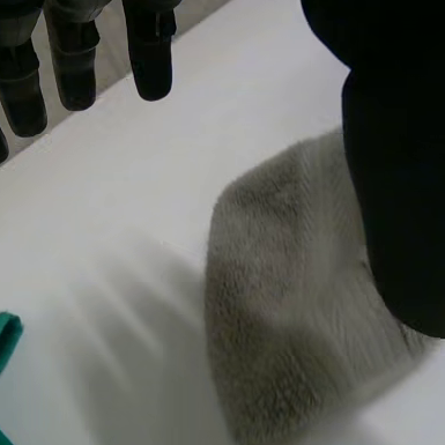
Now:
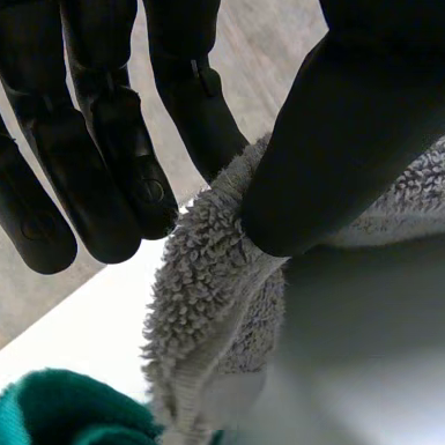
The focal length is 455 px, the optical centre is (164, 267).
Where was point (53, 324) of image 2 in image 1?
out of view
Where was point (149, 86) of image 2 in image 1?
out of view
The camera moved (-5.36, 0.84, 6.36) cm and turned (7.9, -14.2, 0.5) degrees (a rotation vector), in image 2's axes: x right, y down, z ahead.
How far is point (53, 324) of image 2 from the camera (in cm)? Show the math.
Match in image 1: out of view, so can't triangulate
Depth ≈ 54.7 cm
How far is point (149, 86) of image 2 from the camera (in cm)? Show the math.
Match in image 1: out of view, so can't triangulate
Depth ≈ 55.0 cm
